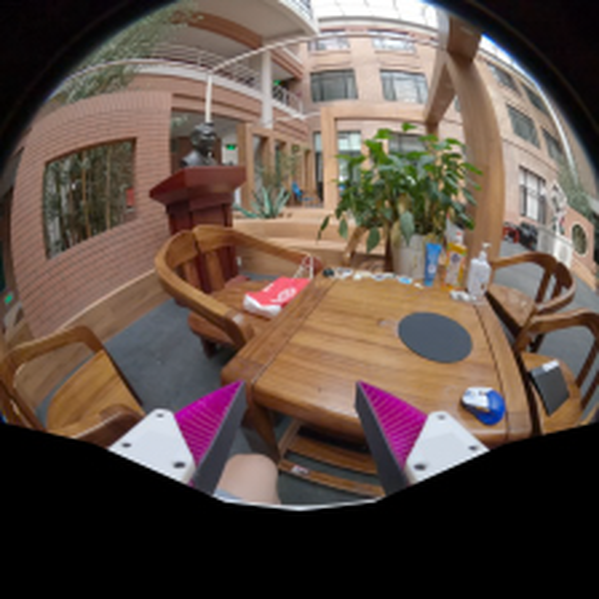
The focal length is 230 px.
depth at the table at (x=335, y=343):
0.526 m
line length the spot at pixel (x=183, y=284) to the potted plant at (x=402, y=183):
1.124 m
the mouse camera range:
0.278 m
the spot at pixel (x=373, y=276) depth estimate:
0.859 m
